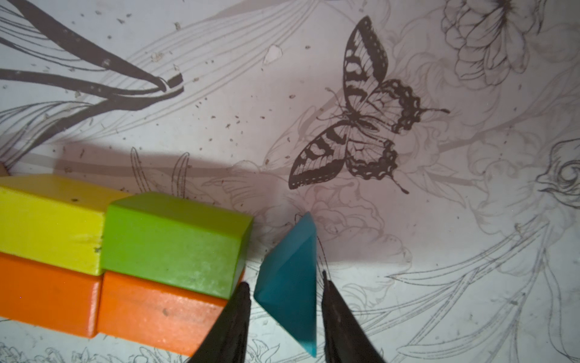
In a right-to-left scan of the image, is the green brick seen at x=176, y=242 met before or after the midpoint?
after
Counting pixel columns from the left edge, does the orange brick seen at x=156, y=311 sit in a higher-numbered column than the teal triangle?
no
If I flick the green brick seen at x=176, y=242 sideways toward whichever left-or-right border of the image is closest, does it go left or right?
left
If the orange brick seen at x=156, y=311 tows the teal triangle behind it, which way is the pair heading in the image, left or right?
left
